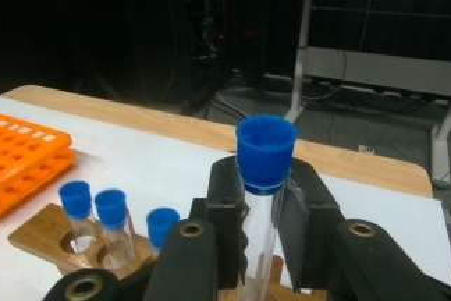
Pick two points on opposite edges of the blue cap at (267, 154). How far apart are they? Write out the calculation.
Physical span ~ 1.8 cm
Opposite edges: (267, 114), (267, 193)
Apparent span = 193 - 114 = 79 px
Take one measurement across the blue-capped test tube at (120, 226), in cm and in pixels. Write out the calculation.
Physical span ~ 1.5 cm
Opposite edges: (103, 230), (130, 225)
Apparent span = sqrt((130 - 103)**2 + (230 - 225)**2) = 27 px
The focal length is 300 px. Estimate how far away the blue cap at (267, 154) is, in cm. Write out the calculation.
Distance = focal length * physical span / apparent span = 300 * 1.8 / 79 = 6.8 cm
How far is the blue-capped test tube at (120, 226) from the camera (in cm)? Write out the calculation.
Distance = focal length * physical span / apparent span = 300 * 1.5 / 27 = 16.7 cm
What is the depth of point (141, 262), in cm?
17.6
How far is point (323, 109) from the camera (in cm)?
184.4
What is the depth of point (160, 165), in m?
0.39
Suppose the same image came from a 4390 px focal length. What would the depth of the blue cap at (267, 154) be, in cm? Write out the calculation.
Distance = focal length * physical span / apparent span = 4390 * 1.8 / 79 = 100.0 cm
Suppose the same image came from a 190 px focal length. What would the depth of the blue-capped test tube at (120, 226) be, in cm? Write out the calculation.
Distance = focal length * physical span / apparent span = 190 * 1.5 / 27 = 10.6 cm
